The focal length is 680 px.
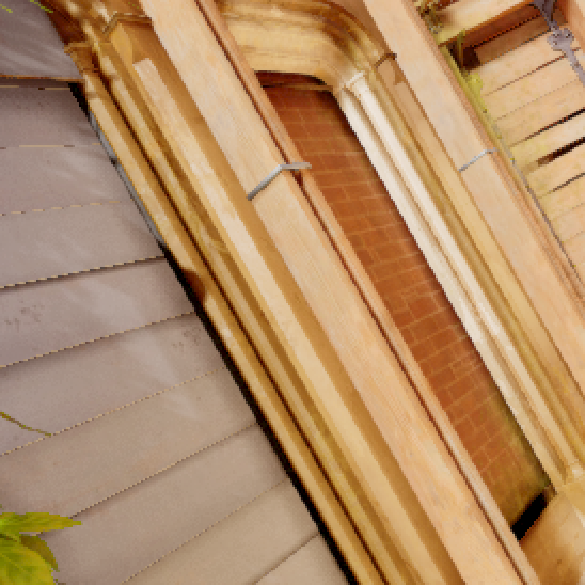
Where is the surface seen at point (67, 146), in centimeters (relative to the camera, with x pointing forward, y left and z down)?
(308, 92, -58)

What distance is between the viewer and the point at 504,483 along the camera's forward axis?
4.26m

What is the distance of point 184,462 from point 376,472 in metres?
0.85

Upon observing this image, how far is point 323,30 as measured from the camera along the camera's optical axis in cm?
490

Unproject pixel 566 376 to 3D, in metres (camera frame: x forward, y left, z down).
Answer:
(4.58, -1.92, 0.60)

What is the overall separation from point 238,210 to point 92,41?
970 millimetres

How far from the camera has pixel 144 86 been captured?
3283 mm

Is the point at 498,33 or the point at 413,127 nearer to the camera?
the point at 413,127

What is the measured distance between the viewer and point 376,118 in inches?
193

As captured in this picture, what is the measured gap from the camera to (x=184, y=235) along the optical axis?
3.09 meters

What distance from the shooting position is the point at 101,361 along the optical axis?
103 inches

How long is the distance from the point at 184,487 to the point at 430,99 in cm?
347

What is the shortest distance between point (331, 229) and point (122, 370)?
1.13 m

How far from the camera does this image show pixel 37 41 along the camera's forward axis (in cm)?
314

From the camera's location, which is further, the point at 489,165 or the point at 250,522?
the point at 489,165

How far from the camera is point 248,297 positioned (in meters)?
3.09

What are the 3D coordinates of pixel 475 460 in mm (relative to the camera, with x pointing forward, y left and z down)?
(4178, -1176, 1081)

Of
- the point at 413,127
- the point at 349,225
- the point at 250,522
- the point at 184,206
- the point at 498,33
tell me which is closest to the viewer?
the point at 250,522

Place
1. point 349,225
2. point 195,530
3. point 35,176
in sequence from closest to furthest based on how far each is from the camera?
point 195,530 → point 35,176 → point 349,225

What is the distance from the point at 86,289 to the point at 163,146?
0.81 meters

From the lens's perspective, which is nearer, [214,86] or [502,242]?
[214,86]

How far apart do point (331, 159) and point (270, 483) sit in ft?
8.57

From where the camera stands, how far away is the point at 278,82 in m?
4.58
